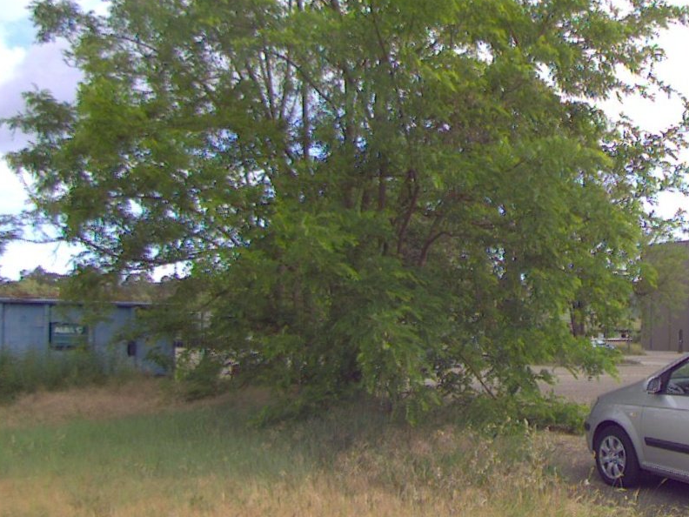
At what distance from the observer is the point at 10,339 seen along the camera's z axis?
17.2m

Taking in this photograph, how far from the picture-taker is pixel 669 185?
11.6 metres

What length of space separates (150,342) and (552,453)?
841 cm

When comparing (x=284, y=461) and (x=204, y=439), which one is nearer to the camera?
(x=284, y=461)

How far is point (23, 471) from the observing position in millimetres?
8422

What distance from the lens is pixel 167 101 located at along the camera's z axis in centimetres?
1212

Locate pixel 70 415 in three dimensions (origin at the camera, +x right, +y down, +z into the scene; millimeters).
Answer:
(-3127, 1785, 10730)

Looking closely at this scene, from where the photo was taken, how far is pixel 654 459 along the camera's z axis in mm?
7214

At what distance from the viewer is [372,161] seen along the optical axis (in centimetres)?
990

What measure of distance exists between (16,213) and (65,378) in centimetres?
276

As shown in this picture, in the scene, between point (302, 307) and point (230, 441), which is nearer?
point (230, 441)

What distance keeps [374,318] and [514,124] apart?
2912 mm

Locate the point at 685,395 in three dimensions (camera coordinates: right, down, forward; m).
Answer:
(2.86, 1.10, 6.77)

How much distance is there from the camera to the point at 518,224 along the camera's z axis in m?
8.70

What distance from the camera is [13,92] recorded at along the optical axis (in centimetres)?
1309

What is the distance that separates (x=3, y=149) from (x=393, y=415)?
721 cm

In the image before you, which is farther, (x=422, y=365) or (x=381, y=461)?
(x=422, y=365)

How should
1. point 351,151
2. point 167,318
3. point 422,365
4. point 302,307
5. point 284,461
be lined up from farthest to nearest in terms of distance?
point 302,307, point 167,318, point 351,151, point 422,365, point 284,461

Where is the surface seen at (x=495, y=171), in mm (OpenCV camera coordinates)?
(1506, -845, 8478)

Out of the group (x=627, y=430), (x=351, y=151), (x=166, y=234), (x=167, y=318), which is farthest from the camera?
(x=166, y=234)

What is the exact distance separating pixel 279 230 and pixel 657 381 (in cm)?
368

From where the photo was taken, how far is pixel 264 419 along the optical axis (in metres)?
10.0

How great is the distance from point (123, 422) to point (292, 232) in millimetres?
3644
